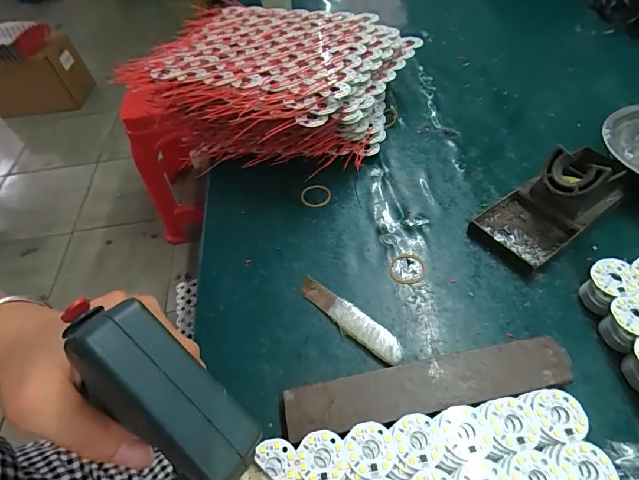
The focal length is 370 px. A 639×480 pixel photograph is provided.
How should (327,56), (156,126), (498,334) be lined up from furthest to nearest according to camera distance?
(156,126)
(327,56)
(498,334)

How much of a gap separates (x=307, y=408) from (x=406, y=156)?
0.291 m

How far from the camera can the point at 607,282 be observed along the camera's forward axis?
0.928ft

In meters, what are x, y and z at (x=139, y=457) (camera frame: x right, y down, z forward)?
(-0.088, 0.106, 0.181)

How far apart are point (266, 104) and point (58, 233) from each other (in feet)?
4.129

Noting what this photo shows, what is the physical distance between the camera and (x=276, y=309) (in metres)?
0.318

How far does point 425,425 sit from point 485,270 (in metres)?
0.150

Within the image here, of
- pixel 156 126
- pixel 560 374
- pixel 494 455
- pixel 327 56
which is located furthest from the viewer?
pixel 156 126

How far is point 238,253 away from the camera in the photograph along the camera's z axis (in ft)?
1.173

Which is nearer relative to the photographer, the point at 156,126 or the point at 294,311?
the point at 294,311

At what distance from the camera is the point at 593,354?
0.276m

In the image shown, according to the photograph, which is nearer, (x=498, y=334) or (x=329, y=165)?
(x=498, y=334)

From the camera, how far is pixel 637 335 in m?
0.258

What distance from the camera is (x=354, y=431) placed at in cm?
23.9

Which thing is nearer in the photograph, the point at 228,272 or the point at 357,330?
the point at 357,330

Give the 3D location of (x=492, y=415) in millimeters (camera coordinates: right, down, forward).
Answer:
(112, 114, 240)

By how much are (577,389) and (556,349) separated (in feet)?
0.098

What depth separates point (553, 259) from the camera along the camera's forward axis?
32.6cm

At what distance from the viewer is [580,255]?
326 millimetres

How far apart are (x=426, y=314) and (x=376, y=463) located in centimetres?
12.1

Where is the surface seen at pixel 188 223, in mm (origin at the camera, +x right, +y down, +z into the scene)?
(-415, -53, 1173)

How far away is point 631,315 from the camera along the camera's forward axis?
26.7 cm

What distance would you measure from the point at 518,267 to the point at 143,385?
304 mm
